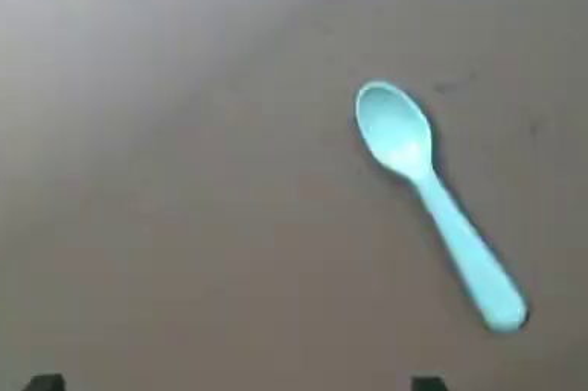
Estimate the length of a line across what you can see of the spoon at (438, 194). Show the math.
True span ≈ 15.6 cm
Endpoints: (365, 86), (525, 322)
Apparent span = sqrt((525 - 365)^2 + (322 - 86)^2) = 285 px
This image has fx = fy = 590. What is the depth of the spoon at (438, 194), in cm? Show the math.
Distance = focal length * true span / apparent span = 590 * 15.6 / 285 = 32.3 cm
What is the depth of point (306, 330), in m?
0.354
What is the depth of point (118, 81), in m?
0.342
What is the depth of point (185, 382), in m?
0.381
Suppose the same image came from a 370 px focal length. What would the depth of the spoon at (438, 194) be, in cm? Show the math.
Distance = focal length * true span / apparent span = 370 * 15.6 / 285 = 20.3 cm
